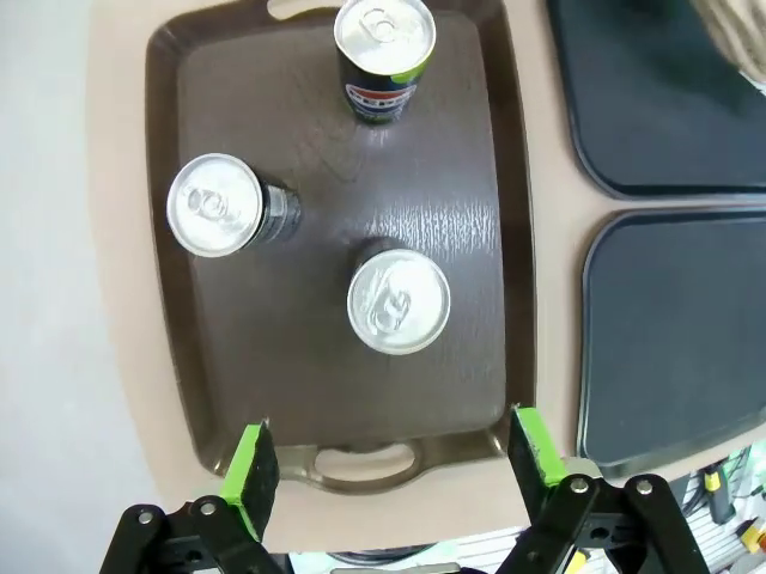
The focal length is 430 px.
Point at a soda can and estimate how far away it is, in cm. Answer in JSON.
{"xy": [397, 304], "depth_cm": 21.5}
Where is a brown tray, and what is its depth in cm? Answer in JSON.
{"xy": [243, 84], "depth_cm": 30.3}
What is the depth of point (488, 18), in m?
0.292
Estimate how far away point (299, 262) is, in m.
0.329
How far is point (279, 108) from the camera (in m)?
0.307
